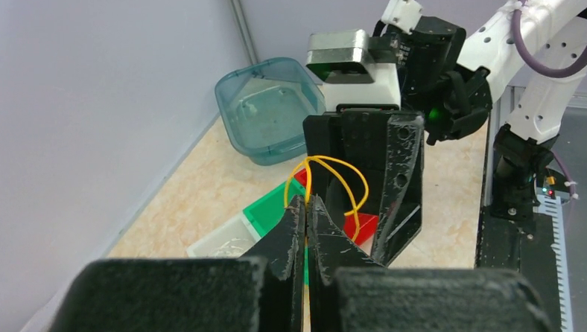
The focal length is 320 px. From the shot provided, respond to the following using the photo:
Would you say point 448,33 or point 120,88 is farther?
point 120,88

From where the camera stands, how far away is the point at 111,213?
2.408 feet

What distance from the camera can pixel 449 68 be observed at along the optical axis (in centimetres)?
29.4

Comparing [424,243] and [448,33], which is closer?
[448,33]

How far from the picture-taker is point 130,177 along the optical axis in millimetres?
760

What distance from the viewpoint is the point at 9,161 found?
0.546m

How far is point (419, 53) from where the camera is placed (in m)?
0.261

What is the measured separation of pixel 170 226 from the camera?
0.723m

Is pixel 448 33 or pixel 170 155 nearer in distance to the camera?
pixel 448 33

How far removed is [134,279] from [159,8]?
2.773ft

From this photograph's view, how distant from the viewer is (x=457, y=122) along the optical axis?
1.026 ft

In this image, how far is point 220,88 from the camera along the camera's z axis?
90.5cm

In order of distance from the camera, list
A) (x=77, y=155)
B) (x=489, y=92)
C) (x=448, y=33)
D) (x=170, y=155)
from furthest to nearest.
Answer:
(x=170, y=155) > (x=77, y=155) > (x=489, y=92) > (x=448, y=33)

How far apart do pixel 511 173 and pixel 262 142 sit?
56.0 cm

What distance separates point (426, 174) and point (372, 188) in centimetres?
47.5

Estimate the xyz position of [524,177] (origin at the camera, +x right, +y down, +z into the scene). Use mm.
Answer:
(426, 21, 569)

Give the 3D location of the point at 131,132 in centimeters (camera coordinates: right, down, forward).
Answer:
(-36.6, -7.7, 73.9)

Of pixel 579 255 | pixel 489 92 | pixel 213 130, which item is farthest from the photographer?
pixel 213 130

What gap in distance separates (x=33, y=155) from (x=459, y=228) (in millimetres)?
778

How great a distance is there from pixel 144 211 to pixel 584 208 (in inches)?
35.75

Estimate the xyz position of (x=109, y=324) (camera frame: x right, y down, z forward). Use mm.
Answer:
(-17, 15, 30)

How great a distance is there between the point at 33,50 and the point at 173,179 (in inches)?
14.92

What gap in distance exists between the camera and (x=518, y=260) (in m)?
0.527
